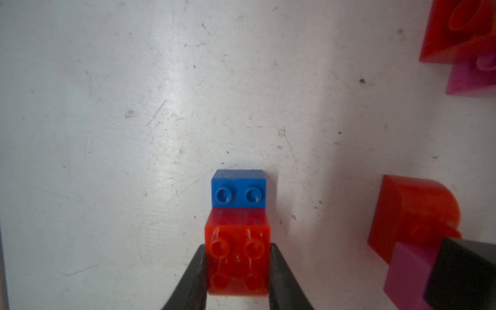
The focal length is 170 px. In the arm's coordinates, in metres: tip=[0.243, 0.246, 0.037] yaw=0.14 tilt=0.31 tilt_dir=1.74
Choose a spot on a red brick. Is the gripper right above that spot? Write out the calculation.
Red brick: at (237, 257)
Spot straight below the gripper: (241, 253)
Gap right in the image ~ -0.001 m
Gap up in the image ~ 0.005 m (measured in the arm's xy plane; from this camera angle, the point appears below the landing spot)
Image right, in the arm's axes = (cos(yaw), sin(yaw)) = (cos(0.14), sin(0.14)) = (0.990, 0.140)
Image up, in the arm's axes = (-sin(yaw), cos(yaw)) = (-0.140, 0.990)
Move = gap right * image right + gap up * image up = -0.001 * (0.990, 0.140) + 0.005 * (-0.140, 0.990) = (-0.002, 0.005) m
Target = tip + move = (0.243, 0.246) + (-0.002, 0.005) = (0.241, 0.251) m
Distance to move = sqrt((-0.002)**2 + 0.005**2) = 0.005 m
Lined up (within 0.02 m)? 0.005 < 0.02, so yes
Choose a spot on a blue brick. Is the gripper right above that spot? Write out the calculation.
Blue brick: at (239, 190)
Spot straight below the gripper: (241, 253)
Gap right in the image ~ -0.001 m
Gap up in the image ~ 0.030 m
Image right, in the arm's axes = (cos(yaw), sin(yaw)) = (cos(0.14), sin(0.14)) = (0.990, 0.140)
Image up, in the arm's axes = (-sin(yaw), cos(yaw)) = (-0.140, 0.990)
Move = gap right * image right + gap up * image up = -0.001 * (0.990, 0.140) + 0.030 * (-0.140, 0.990) = (-0.005, 0.030) m
Target = tip + move = (0.243, 0.246) + (-0.005, 0.030) = (0.238, 0.276) m
Distance to move = sqrt((-0.005)**2 + 0.030**2) = 0.030 m
Lined up (within 0.02 m)? 0.030 >= 0.02, so no
